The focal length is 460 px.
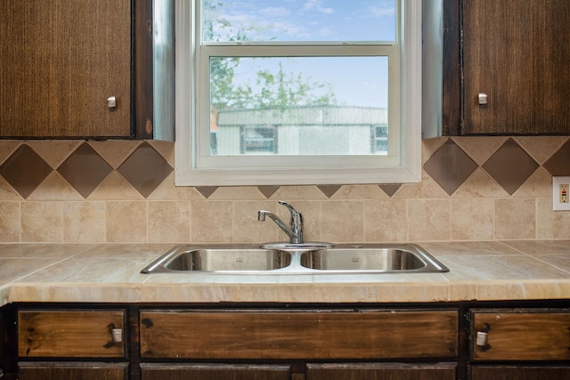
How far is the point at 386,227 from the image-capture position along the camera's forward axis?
1780mm

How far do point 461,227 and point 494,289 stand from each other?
0.64 meters

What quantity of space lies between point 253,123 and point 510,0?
99 cm

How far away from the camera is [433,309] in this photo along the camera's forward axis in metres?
1.18

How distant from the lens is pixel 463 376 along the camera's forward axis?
1.18 m

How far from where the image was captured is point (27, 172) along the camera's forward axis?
5.86 ft

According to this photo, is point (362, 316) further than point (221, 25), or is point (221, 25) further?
point (221, 25)

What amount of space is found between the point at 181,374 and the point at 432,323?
0.65 m

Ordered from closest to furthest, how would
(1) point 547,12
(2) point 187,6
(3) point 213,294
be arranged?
(3) point 213,294
(1) point 547,12
(2) point 187,6

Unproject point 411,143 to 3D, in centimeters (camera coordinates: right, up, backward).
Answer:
(49, 18, -177)

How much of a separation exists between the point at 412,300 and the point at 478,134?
2.08 ft

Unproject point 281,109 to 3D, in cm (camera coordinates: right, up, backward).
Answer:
(-1, 33, -185)

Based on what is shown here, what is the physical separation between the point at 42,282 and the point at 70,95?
0.61 metres

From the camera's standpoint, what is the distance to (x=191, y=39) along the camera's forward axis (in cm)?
180

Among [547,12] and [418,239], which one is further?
[418,239]

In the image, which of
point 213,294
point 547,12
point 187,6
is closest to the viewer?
point 213,294

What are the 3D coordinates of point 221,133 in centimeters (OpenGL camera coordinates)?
(-26, 23, -186)

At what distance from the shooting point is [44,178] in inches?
70.3

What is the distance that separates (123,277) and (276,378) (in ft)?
1.59

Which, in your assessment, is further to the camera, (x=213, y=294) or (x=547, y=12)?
(x=547, y=12)

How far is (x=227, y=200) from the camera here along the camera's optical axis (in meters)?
1.78

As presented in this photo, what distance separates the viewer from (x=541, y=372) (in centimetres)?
117

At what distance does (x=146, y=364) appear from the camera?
119 cm
